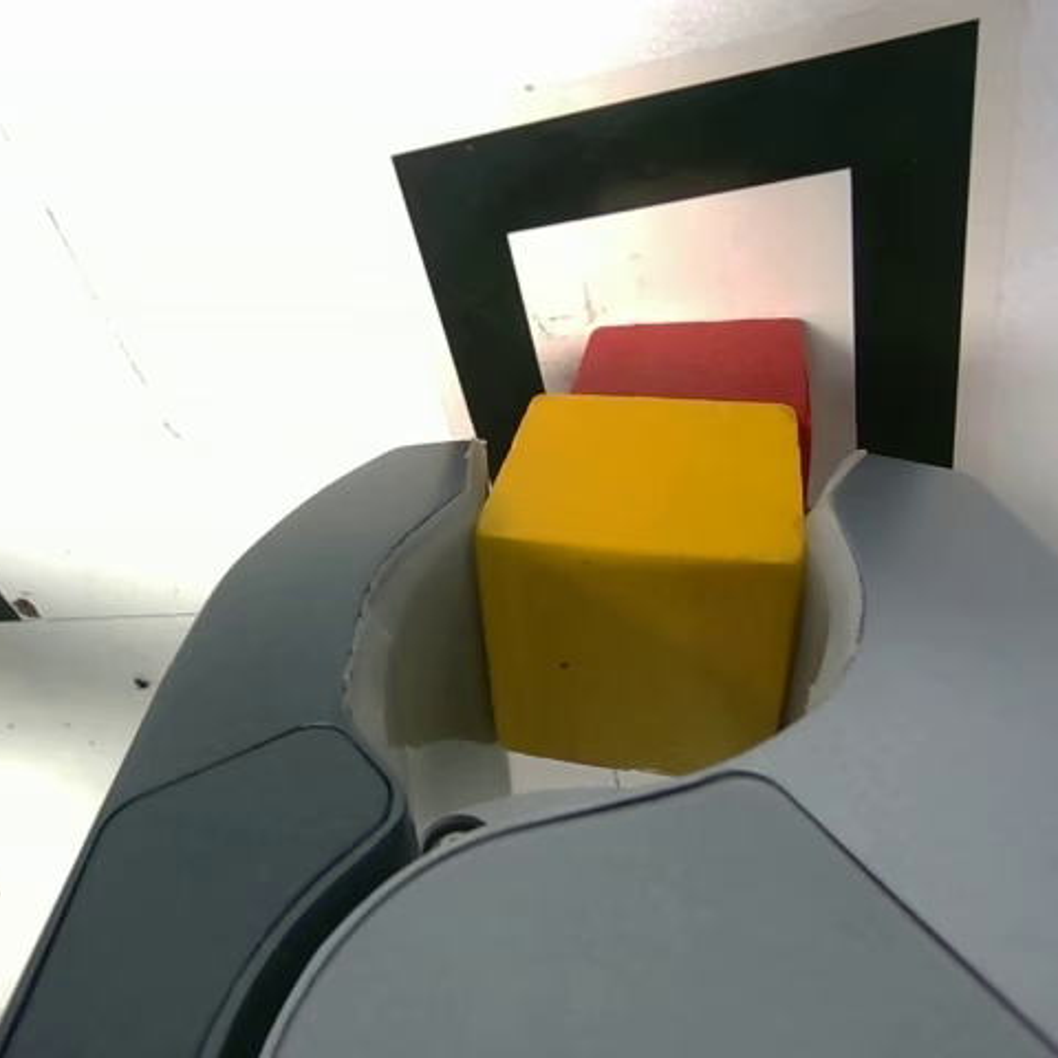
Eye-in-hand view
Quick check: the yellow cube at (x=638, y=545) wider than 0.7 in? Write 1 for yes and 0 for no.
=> 1
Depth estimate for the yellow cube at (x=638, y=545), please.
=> 4 in
